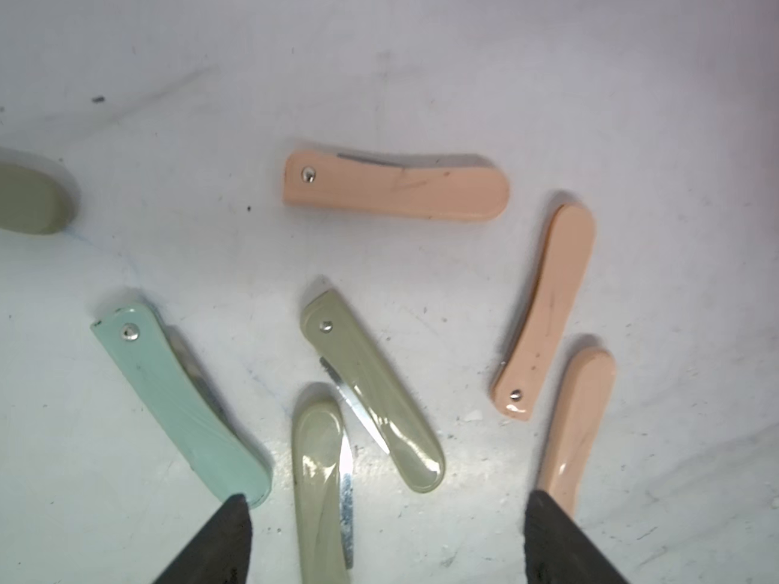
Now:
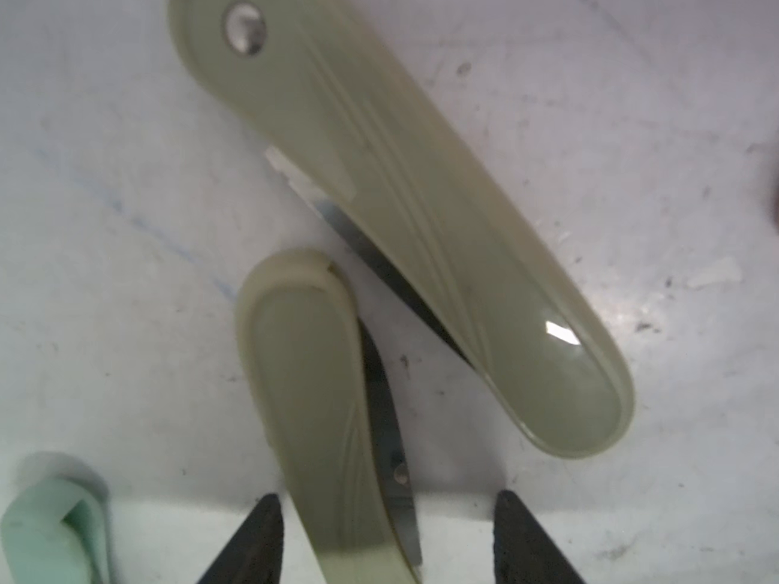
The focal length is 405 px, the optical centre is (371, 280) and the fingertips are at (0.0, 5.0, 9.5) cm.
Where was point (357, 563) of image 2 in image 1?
[320, 563]
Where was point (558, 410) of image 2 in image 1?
[417, 471]
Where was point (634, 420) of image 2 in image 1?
[447, 478]
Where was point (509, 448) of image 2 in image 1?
[398, 496]
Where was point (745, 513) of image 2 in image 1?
[501, 535]
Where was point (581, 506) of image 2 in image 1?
[431, 532]
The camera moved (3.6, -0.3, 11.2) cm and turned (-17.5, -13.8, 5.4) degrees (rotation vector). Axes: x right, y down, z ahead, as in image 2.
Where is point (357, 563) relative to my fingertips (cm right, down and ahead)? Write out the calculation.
Match in image 1: (320, 563)
Lens distortion: small
Corrected for the turn = (320, 563) rotated by (17.5, 13.8, -5.4) degrees = (437, 407)
Disparity in y = 407 - 563 = -156 px
Pixels from centre = 407 - 280 = 127 px
Depth = (focal length · move down - pixels from centre · move ahead) / disparity = (405 · (-0.3) - 127 · 11.2) / (-156) = (-121.5 - 1422.4) / (-156) = -1543.9 / (-156) = 9.9 cm
Right of the camera ≈ -0.4 cm
Down from the camera ≈ 6.5 cm
Offset = (right, down, depth) - fingertips = (-0.4, 6.5, 9.9) - (0.0, 5.0, 9.5) = (-0.4, 1.5, 0.4) cm
Between the fingers? maybe
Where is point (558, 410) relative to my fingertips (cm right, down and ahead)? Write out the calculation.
Match in image 1: (417, 471)
Lens distortion: small, but non-square pixels can throw off triangulation
Estimated depth ≈ 7.5 cm
Right of the camera = (x - centre x) · depth / focal length = (558 - 371) · 7.5 / 405 = 3.5 cm
Down from the camera = (y - centre y) · depth / focal length = (410 - 280) · 7.5 / 405 = 2.4 cm
Offset = (right, down, depth) - fingertips = (3.5, 2.4, 7.5) - (0.0, 5.0, 9.5) = (3.5, -2.6, -2.0) cm
Between the fingers? no
